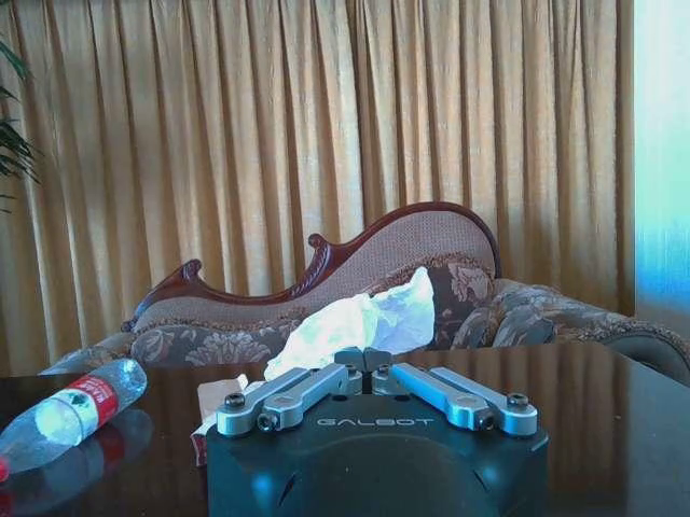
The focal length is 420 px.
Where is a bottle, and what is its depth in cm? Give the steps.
Location: (63, 419)
Opposite edges: (52, 395), (81, 440)
Span in the image = √((81 − 52)² + (440 − 395)²) = 54 px
True span ≈ 6.1 cm
Distance = focal length × true span ÷ span in the image = 420 × 6.1 ÷ 54 = 47.4 cm
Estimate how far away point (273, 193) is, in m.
2.38
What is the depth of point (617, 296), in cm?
243.2
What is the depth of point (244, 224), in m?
2.40
